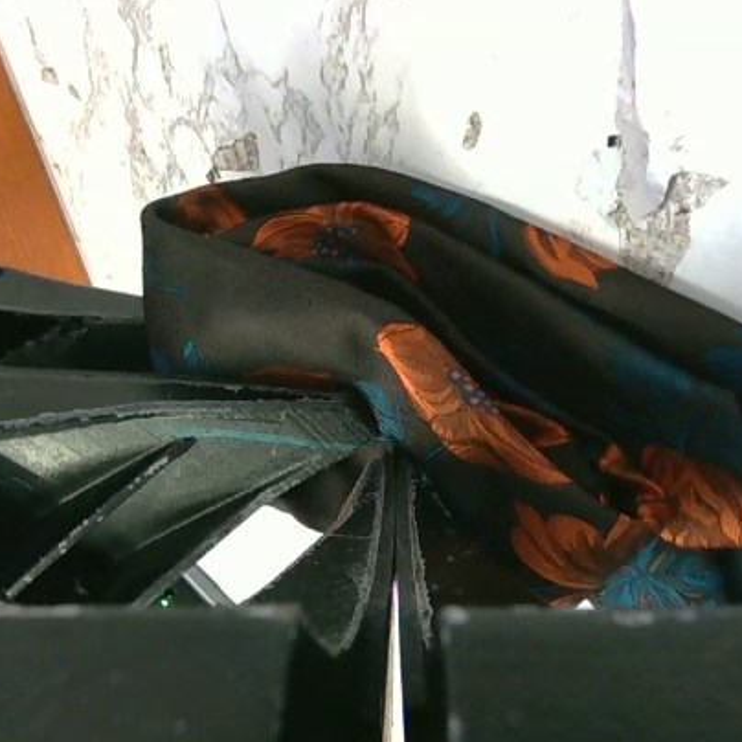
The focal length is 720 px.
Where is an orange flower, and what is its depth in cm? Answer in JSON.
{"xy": [461, 415], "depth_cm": 11.6}
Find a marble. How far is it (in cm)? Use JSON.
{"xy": [608, 85], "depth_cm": 10.1}
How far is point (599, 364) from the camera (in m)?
0.11
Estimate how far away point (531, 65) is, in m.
0.11
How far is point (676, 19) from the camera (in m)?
0.09
